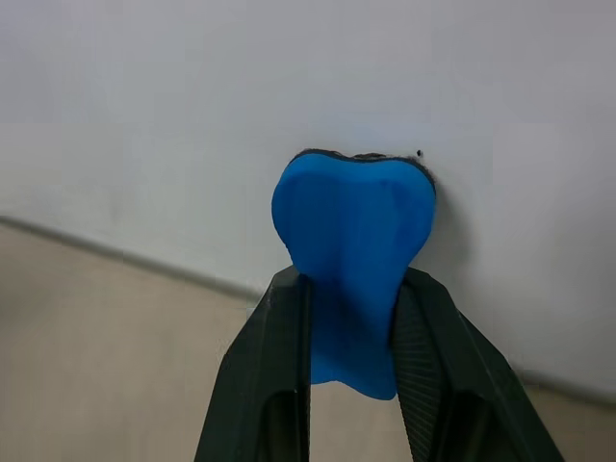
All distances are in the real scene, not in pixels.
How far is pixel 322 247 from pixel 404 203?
2.0 centimetres

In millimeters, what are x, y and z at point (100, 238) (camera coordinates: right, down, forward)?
(-84, 3, 156)

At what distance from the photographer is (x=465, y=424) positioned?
0.201 ft

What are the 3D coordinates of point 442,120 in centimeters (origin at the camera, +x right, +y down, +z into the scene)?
(3.1, -2.4, 8.4)

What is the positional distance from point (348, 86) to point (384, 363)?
6.5cm

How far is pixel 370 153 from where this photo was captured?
0.305 feet

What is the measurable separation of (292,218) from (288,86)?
0.03 m

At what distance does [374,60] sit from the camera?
81mm

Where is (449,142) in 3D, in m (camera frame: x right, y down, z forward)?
(0.033, -0.020, 0.086)

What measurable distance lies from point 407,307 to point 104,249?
135mm

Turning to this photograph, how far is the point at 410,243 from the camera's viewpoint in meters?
0.08

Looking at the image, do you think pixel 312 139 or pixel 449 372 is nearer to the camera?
pixel 449 372

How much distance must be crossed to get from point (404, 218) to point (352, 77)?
0.03m

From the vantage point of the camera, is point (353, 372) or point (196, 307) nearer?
point (353, 372)

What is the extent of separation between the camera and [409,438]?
0.08 metres

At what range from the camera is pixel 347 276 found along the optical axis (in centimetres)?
8.3

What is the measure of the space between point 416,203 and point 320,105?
3.4cm

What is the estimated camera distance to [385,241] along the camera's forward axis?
78mm

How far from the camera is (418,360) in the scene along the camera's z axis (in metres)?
0.07

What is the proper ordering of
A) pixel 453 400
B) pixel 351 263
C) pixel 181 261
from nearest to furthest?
pixel 453 400
pixel 351 263
pixel 181 261

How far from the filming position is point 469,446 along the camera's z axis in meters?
0.06

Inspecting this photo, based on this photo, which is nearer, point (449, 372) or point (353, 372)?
point (449, 372)

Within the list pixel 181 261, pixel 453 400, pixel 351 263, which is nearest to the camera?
pixel 453 400
